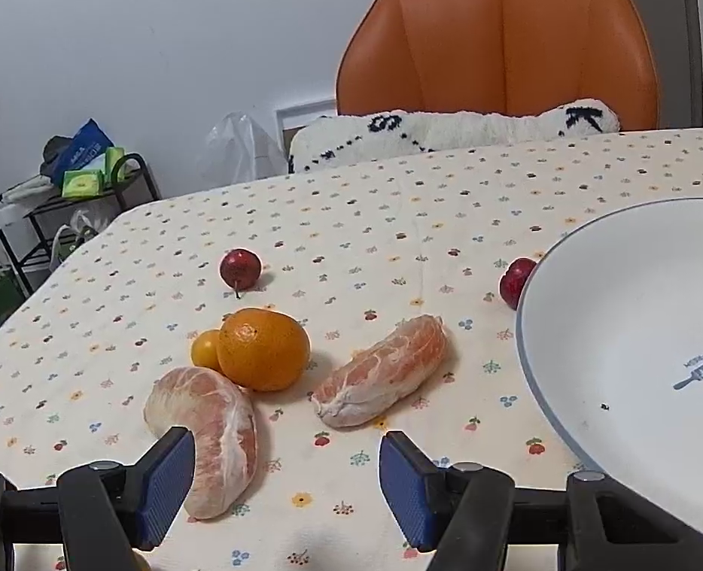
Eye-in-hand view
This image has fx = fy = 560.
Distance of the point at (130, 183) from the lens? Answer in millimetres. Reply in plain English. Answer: The scene depth at the point at (130, 183) is 1746mm.
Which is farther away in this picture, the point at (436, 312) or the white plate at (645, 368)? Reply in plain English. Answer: Checking the point at (436, 312) against the white plate at (645, 368), the farther from the camera turns out to be the point at (436, 312).
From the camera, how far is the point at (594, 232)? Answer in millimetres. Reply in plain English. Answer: The range from the camera to the point at (594, 232) is 255mm.
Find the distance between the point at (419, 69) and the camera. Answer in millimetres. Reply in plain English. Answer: The distance between the camera and the point at (419, 69) comes out to 798mm.
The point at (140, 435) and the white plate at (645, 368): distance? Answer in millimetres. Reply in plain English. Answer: The distance separating the point at (140, 435) and the white plate at (645, 368) is roughly 236mm.
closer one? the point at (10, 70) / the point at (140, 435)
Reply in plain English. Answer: Comparing the point at (10, 70) with the point at (140, 435), the nearer to the camera is the point at (140, 435).
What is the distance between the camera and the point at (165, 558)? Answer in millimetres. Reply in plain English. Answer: From the lens, the point at (165, 558) is about 190mm away.
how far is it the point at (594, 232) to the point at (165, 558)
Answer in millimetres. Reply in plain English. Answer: In the real scene, the point at (594, 232) and the point at (165, 558) are separated by 238mm, point to point.
